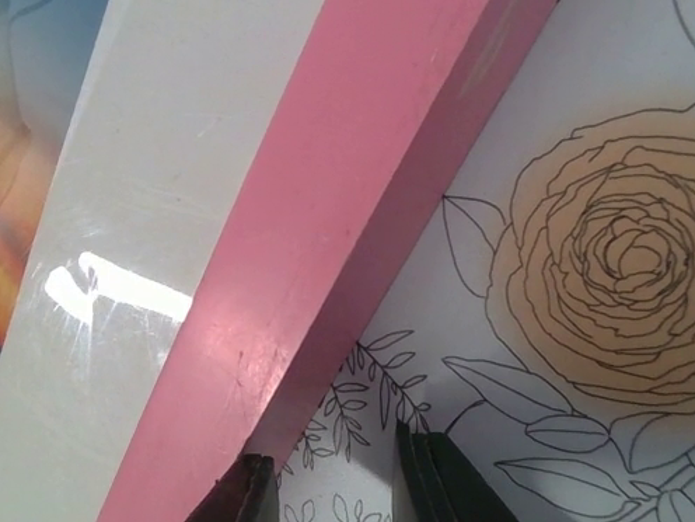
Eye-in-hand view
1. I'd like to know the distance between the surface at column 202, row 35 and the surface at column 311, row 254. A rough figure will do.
5 cm
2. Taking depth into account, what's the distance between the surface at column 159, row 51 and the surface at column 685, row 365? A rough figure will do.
10 cm
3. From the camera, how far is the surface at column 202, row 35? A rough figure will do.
11 cm
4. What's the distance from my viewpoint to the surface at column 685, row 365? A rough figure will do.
8 cm
